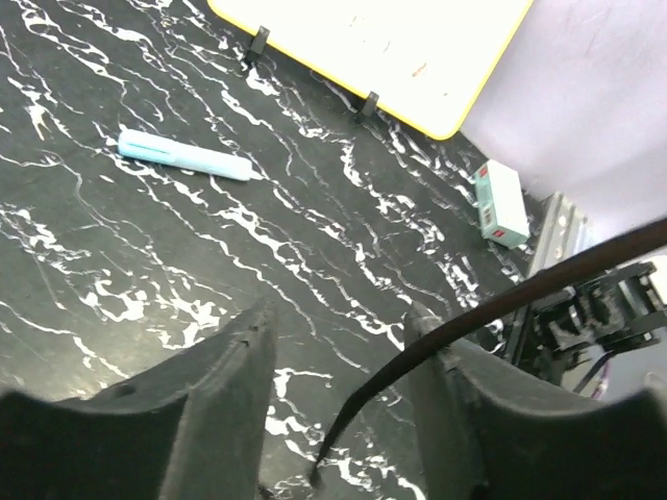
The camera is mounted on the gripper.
Query: What's the straight distance from the point at column 176, row 140 over to the point at column 353, row 243 (cm)?
Result: 20.2
Query: For my depth test, please say which of the point at column 28, row 130 and the point at column 353, row 243 is the farther object.
Result: point at column 353, row 243
Query: What is the depth value of the point at column 585, row 102 (cm)?
Result: 63.6
Query: How far does the point at column 453, row 20 lie from the point of view of this shot (cm)?
Result: 55.2
Query: I'm wondering how far the point at column 585, row 102 is from the point at column 374, row 323. Answer in cm.
Result: 47.1
